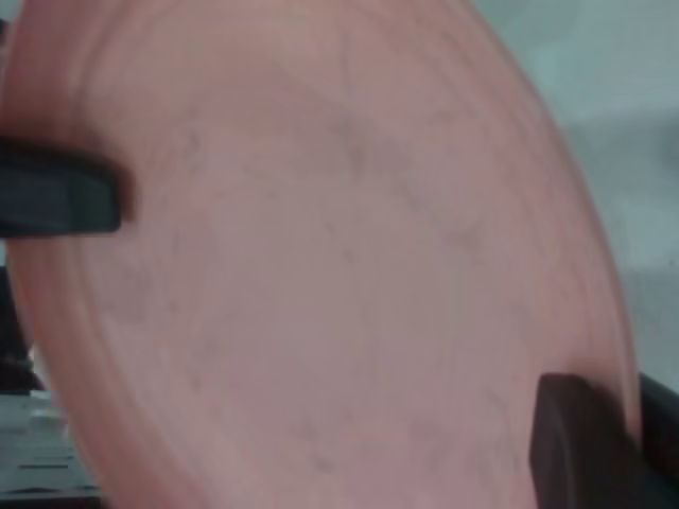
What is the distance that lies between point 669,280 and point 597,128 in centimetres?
7.0

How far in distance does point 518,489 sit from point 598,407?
4.0 centimetres

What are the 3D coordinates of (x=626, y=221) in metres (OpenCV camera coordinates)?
(0.111, -0.015, 0.248)

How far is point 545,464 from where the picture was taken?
0.355ft

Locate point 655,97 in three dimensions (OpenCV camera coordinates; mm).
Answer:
(122, -62, 247)

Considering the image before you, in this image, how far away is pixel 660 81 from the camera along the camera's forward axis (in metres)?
0.247

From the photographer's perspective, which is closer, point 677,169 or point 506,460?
point 506,460

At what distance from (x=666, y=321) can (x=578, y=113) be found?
0.094 m

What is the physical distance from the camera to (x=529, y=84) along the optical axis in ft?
0.968

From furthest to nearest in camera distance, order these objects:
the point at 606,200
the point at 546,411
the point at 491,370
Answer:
1. the point at 606,200
2. the point at 491,370
3. the point at 546,411

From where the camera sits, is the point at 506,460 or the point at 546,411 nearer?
the point at 546,411

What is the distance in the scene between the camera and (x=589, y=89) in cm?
27.0

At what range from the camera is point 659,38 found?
0.820 ft

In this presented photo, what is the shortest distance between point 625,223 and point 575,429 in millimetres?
169

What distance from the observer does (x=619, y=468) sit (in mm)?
91

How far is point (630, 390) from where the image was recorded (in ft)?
0.381

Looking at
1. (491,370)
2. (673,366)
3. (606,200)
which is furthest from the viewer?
(606,200)

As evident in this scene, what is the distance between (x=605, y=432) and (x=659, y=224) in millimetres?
162

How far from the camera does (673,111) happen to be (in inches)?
9.48

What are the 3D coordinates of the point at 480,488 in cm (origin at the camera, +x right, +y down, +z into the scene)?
(3.3, 5.2, 14.8)

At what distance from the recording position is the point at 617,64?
0.262 m

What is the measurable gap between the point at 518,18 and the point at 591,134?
0.253ft

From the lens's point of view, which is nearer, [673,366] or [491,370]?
[491,370]
